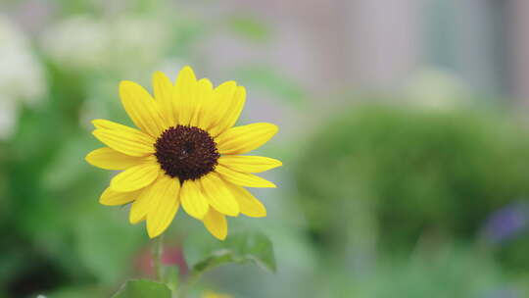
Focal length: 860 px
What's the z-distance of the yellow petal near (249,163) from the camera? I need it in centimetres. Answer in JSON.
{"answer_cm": 39.6}
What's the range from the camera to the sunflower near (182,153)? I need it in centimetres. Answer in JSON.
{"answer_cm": 39.2}
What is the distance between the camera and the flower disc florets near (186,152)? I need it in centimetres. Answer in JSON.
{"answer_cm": 39.2}
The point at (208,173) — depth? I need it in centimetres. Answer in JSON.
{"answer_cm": 39.7}
